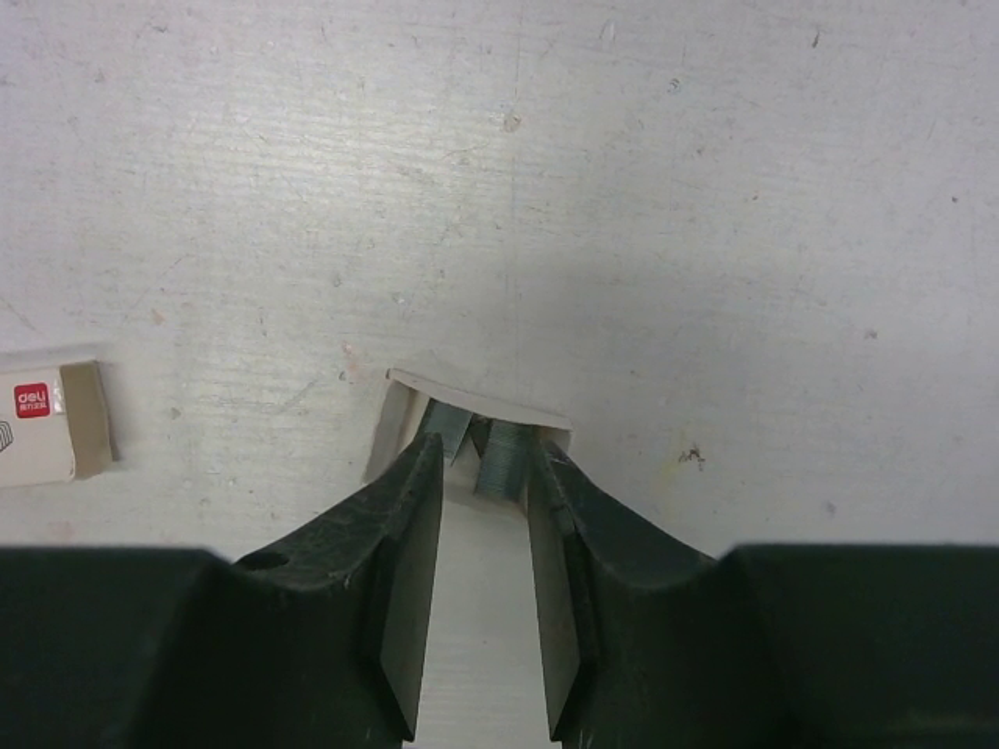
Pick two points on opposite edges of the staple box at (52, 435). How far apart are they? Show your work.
Real size ≈ 3.0 cm
Edges: (43, 367), (59, 483)
Size in the image = √((59 - 43)² + (483 - 367)²) = 117 px
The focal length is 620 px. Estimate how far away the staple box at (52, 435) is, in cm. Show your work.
Depth = focal length × real size / size in the image = 620 × 3.0 / 117 = 15.9 cm
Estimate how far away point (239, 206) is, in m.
0.16
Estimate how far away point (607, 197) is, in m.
0.16
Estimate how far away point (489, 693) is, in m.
0.19
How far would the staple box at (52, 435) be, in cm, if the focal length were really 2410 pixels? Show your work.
Depth = focal length × real size / size in the image = 2410 × 3.0 / 117 = 61.8 cm
